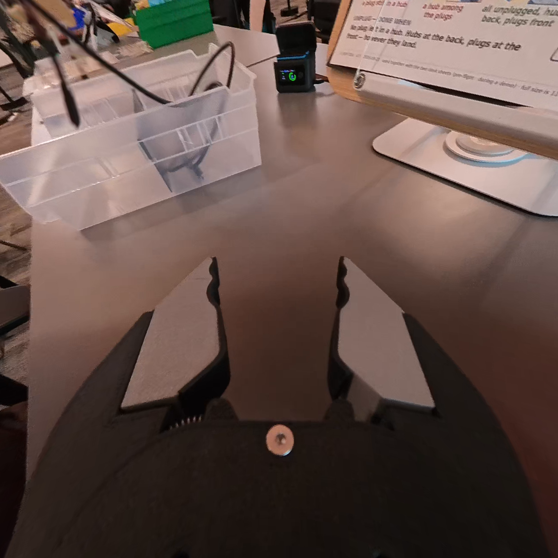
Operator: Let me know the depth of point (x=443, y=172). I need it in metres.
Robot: 0.273 m
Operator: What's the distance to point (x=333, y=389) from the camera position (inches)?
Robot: 3.1 in
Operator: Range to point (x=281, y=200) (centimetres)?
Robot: 29.1 cm
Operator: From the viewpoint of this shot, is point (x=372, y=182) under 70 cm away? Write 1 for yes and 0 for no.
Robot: 1
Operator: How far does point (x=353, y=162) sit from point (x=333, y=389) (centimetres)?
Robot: 31.6 cm
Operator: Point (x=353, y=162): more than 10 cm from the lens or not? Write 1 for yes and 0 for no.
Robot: 1
